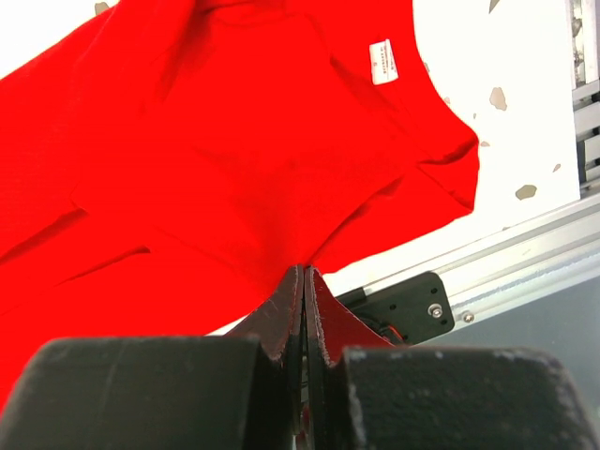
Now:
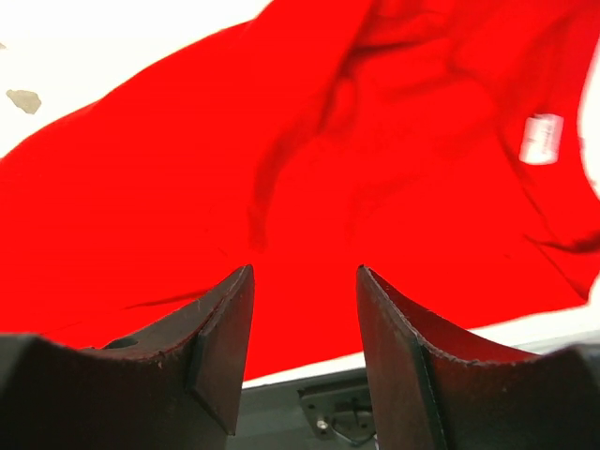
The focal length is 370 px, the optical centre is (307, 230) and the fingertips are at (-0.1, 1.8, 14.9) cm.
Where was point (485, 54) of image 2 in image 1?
out of view
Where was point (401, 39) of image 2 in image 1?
out of view
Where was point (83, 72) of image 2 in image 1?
out of view
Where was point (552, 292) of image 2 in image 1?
[441, 206]
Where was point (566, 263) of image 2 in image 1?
[443, 176]
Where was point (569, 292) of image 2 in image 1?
[453, 203]
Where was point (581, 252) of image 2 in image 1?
[450, 162]
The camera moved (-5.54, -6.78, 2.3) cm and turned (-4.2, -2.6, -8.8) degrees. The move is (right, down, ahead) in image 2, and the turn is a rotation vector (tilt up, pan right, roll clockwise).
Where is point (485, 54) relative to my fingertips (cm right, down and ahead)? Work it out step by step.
In image 1: out of view, so can't triangulate
Depth by eye: about 19.6 cm
Right of the camera: about 9.5 cm
Down from the camera: about -9.5 cm
Offset = (right, down, depth) - fingertips = (9.5, -9.5, 19.6) - (-0.1, 1.8, 14.9) = (9.6, -11.3, 4.7) cm
Between the fingers? no
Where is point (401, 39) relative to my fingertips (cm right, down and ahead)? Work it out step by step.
In image 1: out of view, so can't triangulate
Depth by eye: about 19.4 cm
Right of the camera = (x - centre x) * depth / focal length = (401 - 307) * 19.4 / 370 = 4.9 cm
Down from the camera = (y - centre y) * depth / focal length = (39 - 230) * 19.4 / 370 = -10.0 cm
Offset = (right, down, depth) - fingertips = (4.9, -10.0, 19.4) - (-0.1, 1.8, 14.9) = (5.0, -11.8, 4.5) cm
Between the fingers? no
